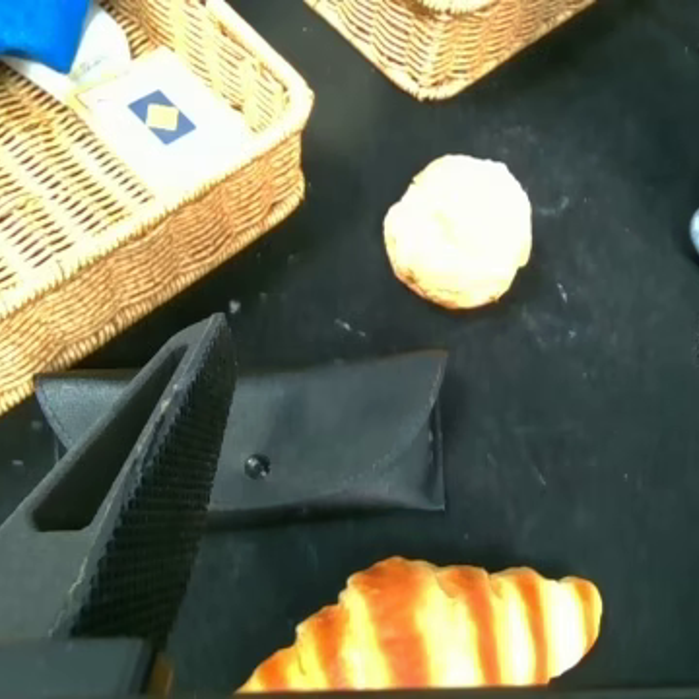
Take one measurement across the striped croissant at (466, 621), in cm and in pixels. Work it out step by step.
Real size ≈ 12.3 cm
Edge pixels: (300, 625), (599, 618)
Size in the image = √((599 − 300)² + (625 − 618)²) = 299 px
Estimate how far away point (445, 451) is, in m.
0.30
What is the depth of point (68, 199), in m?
0.31
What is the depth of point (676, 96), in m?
0.44
